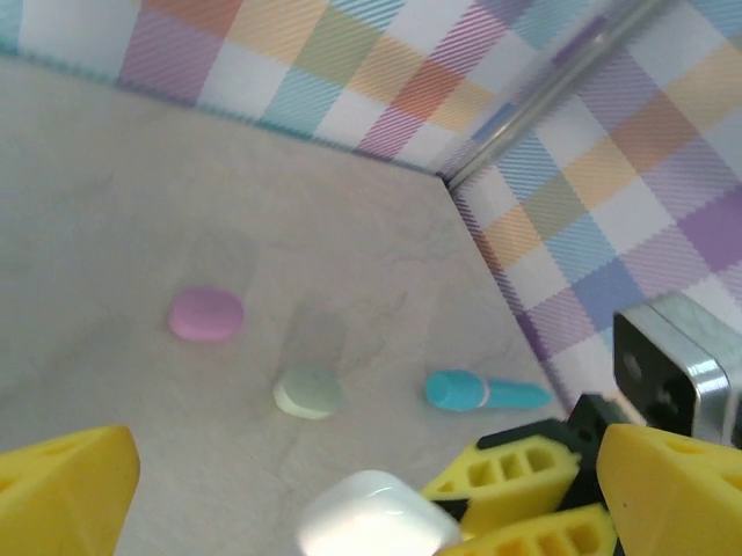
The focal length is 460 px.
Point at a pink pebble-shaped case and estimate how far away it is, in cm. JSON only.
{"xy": [205, 314], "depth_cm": 36.3}
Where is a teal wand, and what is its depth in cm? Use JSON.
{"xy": [481, 393], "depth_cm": 50.6}
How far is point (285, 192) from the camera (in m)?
0.550
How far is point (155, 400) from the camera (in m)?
0.329
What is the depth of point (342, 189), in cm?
63.0
